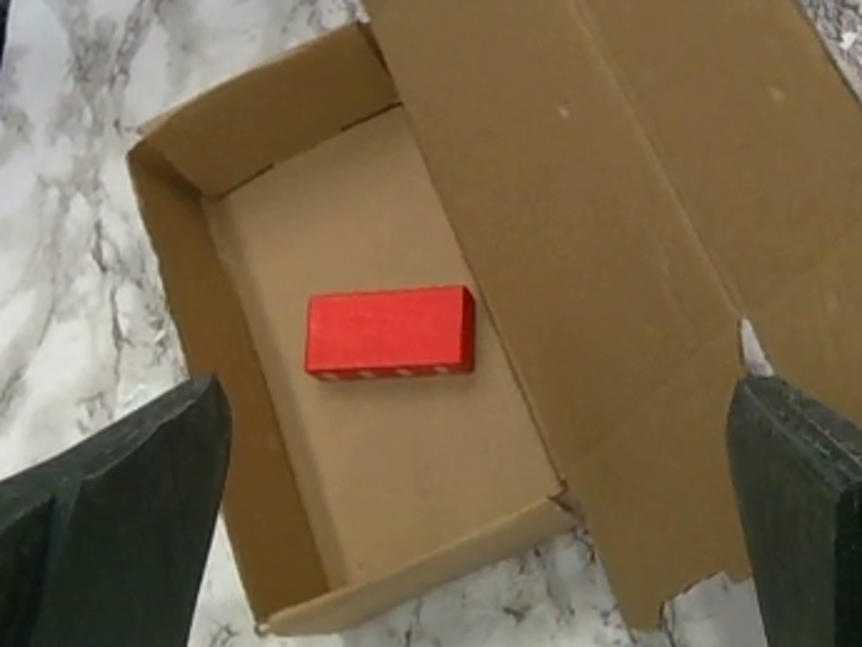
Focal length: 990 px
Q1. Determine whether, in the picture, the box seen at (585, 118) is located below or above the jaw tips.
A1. above

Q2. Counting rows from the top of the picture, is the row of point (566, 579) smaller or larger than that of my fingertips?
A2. larger

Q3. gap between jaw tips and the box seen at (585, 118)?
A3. 109 mm

